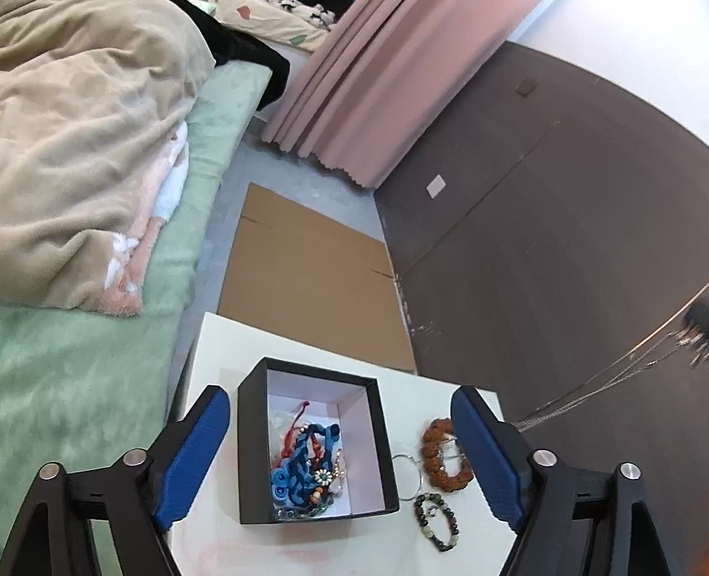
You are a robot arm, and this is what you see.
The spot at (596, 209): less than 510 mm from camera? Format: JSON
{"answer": false}
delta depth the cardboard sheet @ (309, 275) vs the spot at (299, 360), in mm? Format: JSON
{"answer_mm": 793}
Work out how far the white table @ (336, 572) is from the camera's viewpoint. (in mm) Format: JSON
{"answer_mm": 194}
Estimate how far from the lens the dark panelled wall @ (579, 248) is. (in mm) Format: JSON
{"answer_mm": 747}
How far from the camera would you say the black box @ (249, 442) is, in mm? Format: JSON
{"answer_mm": 205}
